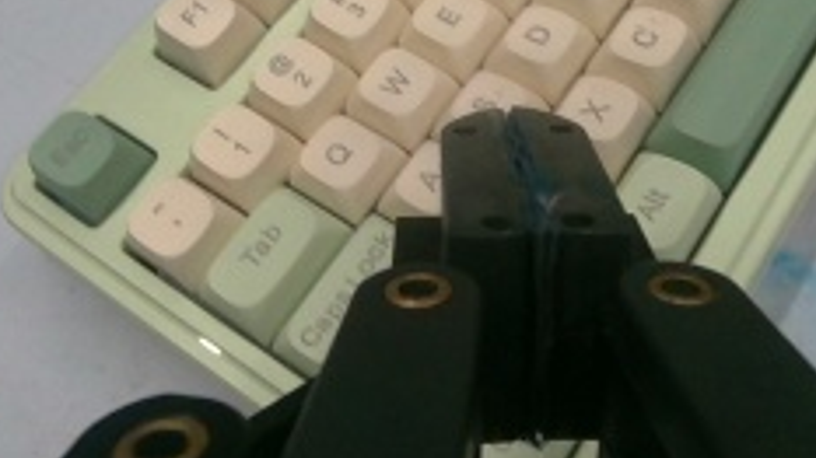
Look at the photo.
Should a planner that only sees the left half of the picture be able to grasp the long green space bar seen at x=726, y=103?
no

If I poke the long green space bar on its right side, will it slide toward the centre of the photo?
yes

